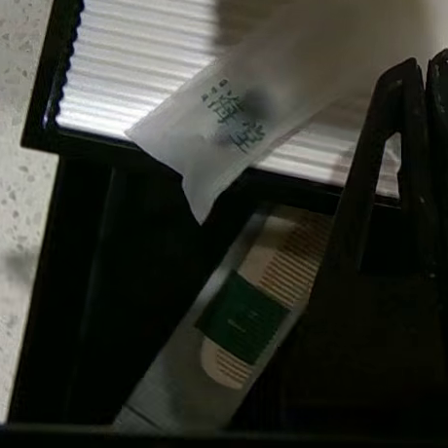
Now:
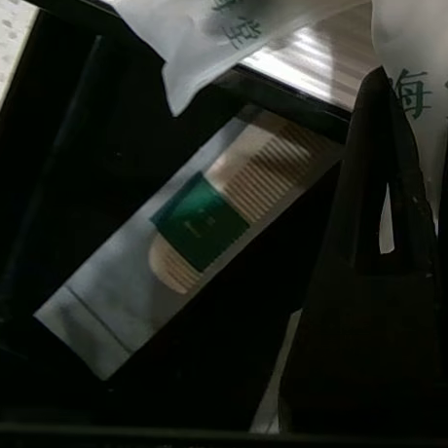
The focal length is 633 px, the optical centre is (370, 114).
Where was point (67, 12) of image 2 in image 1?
[86, 152]
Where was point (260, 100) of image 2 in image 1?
[274, 197]
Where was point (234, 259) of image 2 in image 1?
[279, 345]
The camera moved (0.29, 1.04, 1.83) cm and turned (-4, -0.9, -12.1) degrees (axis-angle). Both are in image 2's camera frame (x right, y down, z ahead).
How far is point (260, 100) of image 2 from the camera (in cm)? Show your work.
Same point in image 1: (274, 197)
Lens distortion: small
With the camera's turn undone = (274, 197) rotated by (4, 0.9, 12.1) degrees = (274, 132)
Disparity in y = 132 - 100 = 32 px
Pixels from centre = 132 - 114 = 18 px
Depth = (focal length × move down - pixels from centre × move ahead) / disparity = (633 × 1.04 - 18 × 1.83) / 32 = (658.32 - 32.94) / 32 = 625.38 / 32 = 19.5 cm
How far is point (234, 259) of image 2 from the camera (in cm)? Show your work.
Same point in image 1: (279, 345)
Lens distortion: small
With the camera's turn undone = (279, 345) rotated by (4, 0.9, 12.1) degrees = (250, 274)
Disparity in x = 250 - 234 = 16 px
Pixels from centre = 250 - 370 = -120 px
Depth = (focal length × move right - pixels from centre × move ahead) / disparity = (633 × 0.29 - (-120) × 1.83) / 16 = (183.57 - (-219.6)) / 16 = 403.17 / 16 = 25.2 cm
